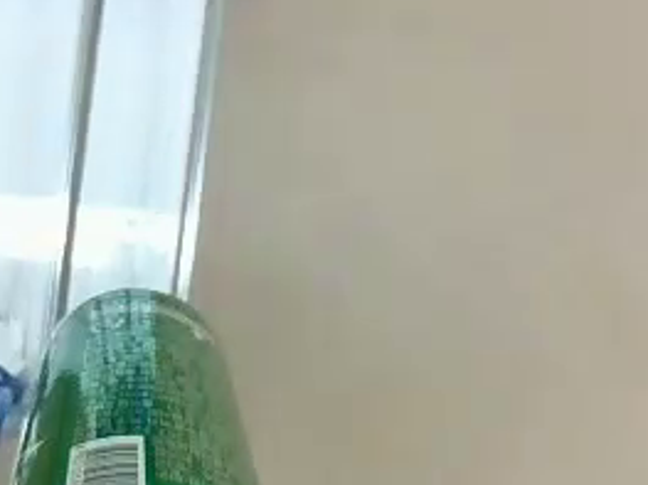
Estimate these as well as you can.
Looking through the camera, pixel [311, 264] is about 58.1 cm away.
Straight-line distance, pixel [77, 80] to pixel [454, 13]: 25.5 cm.
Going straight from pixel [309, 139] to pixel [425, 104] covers 8.3 cm.
